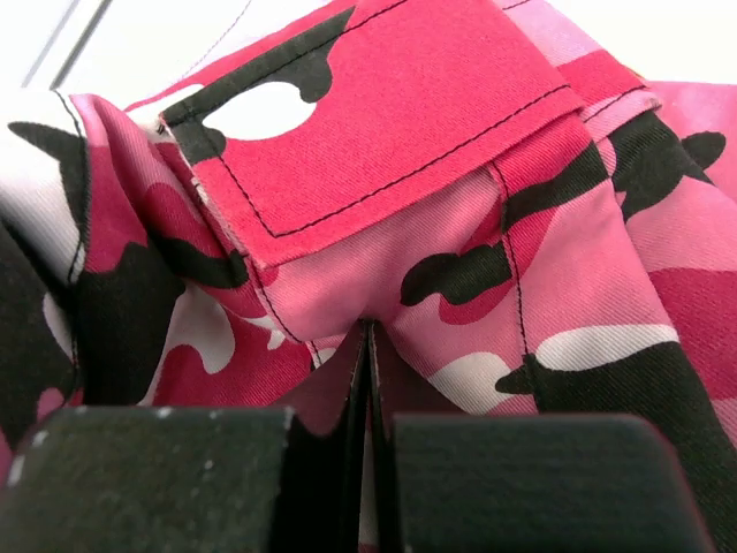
Let me know the depth of the point at (280, 275).
A) 120 millimeters B) 77 millimeters C) 296 millimeters D) 189 millimeters
A)
Along the viewing direction, how far away is the point at (618, 260)?
A) 217 millimeters B) 59 millimeters C) 113 millimeters
C)
Find the depth of the point at (230, 471).
A) 16 millimeters B) 4 millimeters C) 8 millimeters D) 32 millimeters
D)
Could you estimate how far the point at (149, 206) is from the camera?
A) 130 millimeters B) 211 millimeters C) 554 millimeters D) 341 millimeters
A)
Is the point at (622, 20) nearer than 120 millimeters to the camera or not?
A) Yes B) No
B)
what depth is the point at (564, 335) at
A) 239 millimeters B) 78 millimeters C) 164 millimeters D) 113 millimeters
D)
Does the point at (96, 226) lie beyond 50 millimeters of the camera?
A) Yes B) No
A)
Kindly provide the distance between the point at (96, 226) and the point at (149, 206). (in millimeters)
20 millimeters.
